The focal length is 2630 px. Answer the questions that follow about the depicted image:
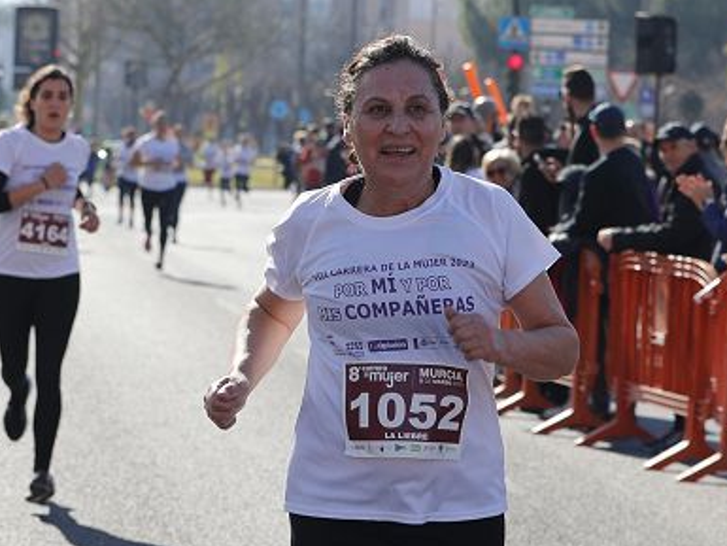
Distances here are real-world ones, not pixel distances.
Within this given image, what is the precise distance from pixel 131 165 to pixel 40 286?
23.7m

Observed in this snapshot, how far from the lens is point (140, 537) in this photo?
36.5 feet

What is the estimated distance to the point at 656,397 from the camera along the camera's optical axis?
15235 millimetres

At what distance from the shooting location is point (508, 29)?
46.1 metres

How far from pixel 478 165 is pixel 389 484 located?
44.3 feet

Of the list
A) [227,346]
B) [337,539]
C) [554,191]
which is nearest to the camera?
[337,539]

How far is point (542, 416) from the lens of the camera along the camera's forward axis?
17.5m

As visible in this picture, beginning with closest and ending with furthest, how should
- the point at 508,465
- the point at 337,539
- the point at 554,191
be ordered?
the point at 337,539
the point at 508,465
the point at 554,191

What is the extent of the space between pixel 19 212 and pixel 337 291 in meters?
6.89

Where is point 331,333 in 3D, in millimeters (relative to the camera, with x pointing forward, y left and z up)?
(5413, 66, -124)

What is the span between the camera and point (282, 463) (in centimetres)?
1416

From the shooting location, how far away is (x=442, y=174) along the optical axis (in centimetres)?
558

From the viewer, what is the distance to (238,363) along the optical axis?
18.5 feet

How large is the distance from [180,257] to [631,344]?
20.6 metres

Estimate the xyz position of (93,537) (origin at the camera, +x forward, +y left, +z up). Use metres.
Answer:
(11.06, 1.14, -1.11)

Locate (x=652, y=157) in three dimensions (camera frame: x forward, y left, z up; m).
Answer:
(22.73, -2.49, 0.99)

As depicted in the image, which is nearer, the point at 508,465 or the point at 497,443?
the point at 497,443

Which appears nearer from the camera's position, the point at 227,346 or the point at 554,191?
the point at 554,191

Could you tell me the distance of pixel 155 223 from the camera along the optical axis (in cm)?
4956

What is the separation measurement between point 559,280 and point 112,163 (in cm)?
5067

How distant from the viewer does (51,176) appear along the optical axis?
11972mm

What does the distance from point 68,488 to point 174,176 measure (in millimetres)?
21311

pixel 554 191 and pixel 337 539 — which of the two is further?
pixel 554 191
